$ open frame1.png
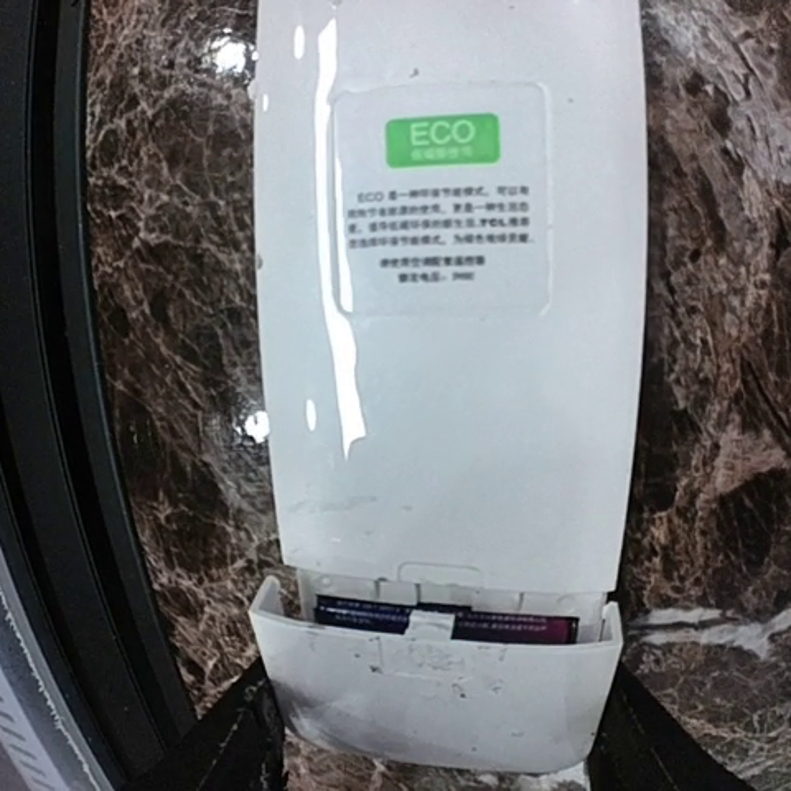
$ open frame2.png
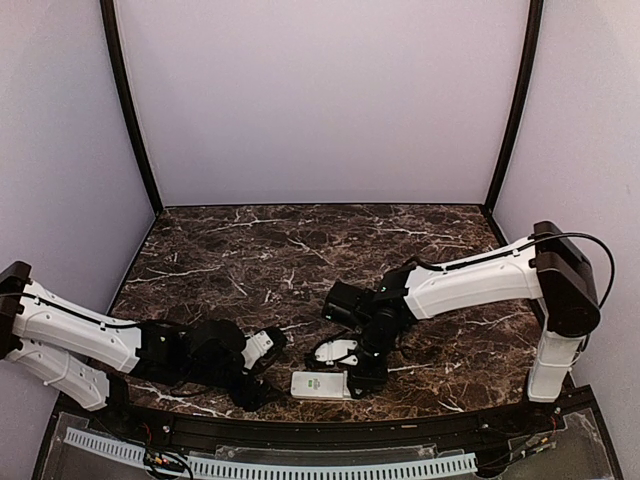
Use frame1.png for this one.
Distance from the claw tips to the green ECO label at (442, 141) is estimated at nine centimetres.
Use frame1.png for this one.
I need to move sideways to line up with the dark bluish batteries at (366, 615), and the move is one centimetre to the left.
